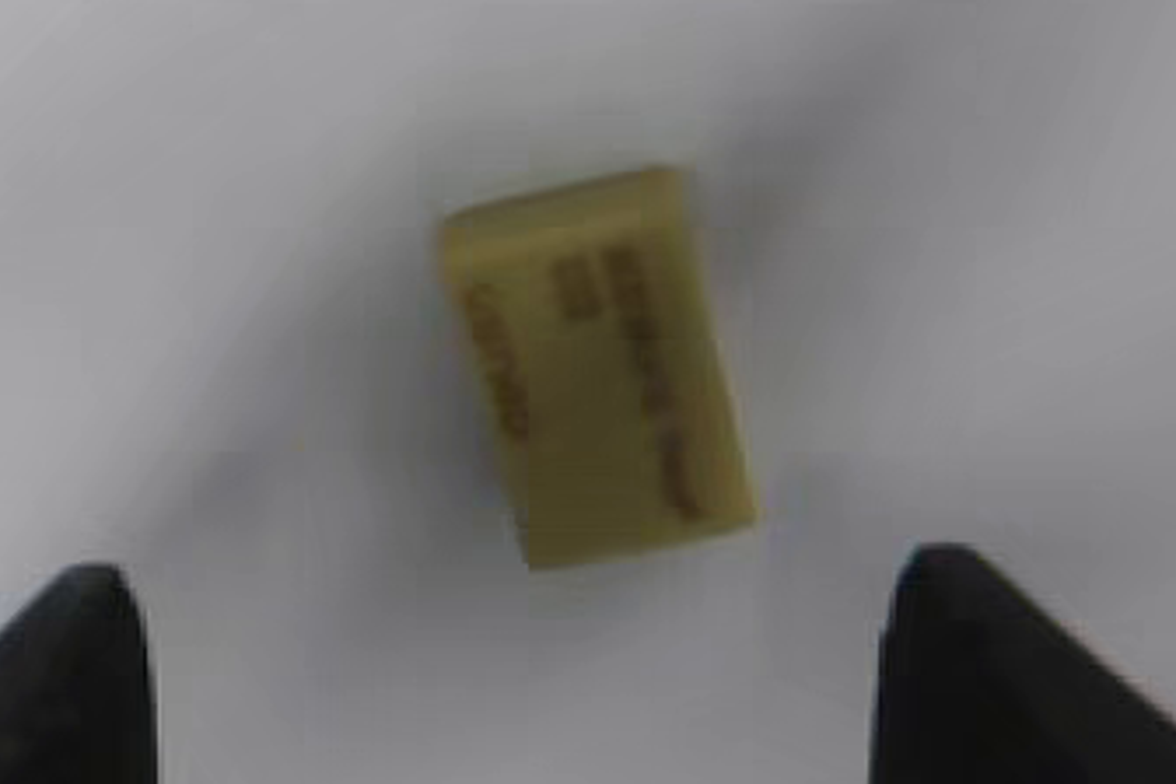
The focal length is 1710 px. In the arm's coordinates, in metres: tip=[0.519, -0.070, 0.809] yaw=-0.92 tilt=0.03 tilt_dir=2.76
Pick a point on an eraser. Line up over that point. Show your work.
Eraser: at (579, 292)
Going straight down, the gripper lands at: (522, 498)
Error right in the image ≈ 0.005 m
Error up in the image ≈ 0.019 m
Image right, in the arm's axes = (cos(yaw), sin(yaw)) = (cos(-0.92), sin(-0.92)) = (0.606, -0.796)
Image up, in the arm's axes = (-sin(yaw), cos(yaw)) = (0.796, 0.606)
Move = error right × image right + error up × image up = 0.005 × (0.606, -0.796) + 0.019 × (0.796, 0.606) = (0.018, 0.008) m
Target = tip + move = (0.519, -0.070) + (0.018, 0.008) = (0.537, -0.062) m
Distance to move = √(0.018² + 0.008²) = 0.01970 m
Lined up before the move (within 0.02 m)? 0.01970 < 0.02, so yes
